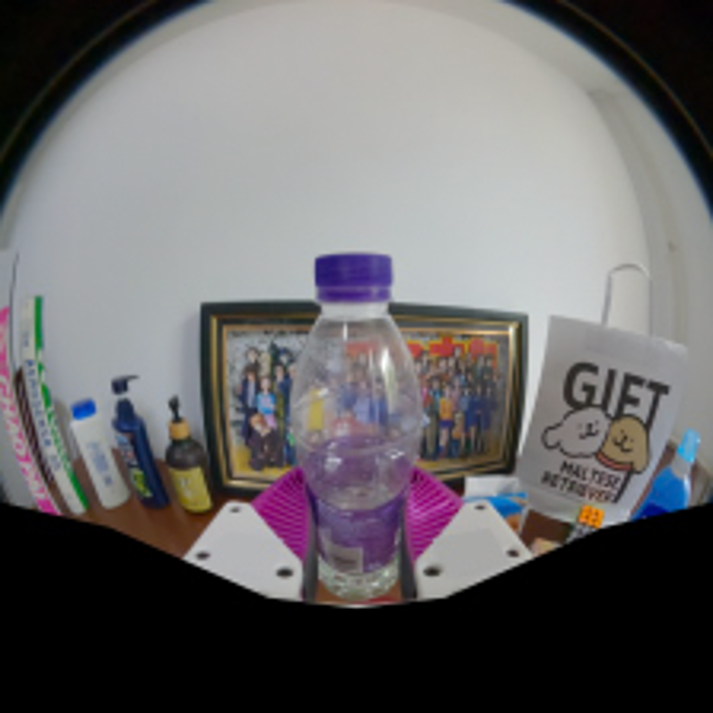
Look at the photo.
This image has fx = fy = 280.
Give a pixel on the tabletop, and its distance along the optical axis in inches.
[160, 529], 11.3 in
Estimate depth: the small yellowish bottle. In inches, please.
13.3
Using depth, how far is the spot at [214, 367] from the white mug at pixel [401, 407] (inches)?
Not visible.
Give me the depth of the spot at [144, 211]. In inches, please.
15.5
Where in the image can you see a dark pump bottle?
[135, 440]
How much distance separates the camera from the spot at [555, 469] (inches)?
13.7
